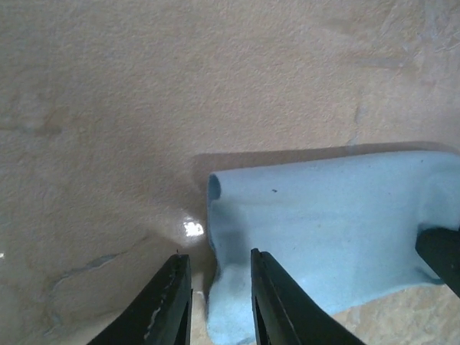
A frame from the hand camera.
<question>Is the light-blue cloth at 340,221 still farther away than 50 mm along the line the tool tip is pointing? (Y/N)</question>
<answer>N.</answer>
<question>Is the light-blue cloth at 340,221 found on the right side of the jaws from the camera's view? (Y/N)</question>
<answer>Y.</answer>
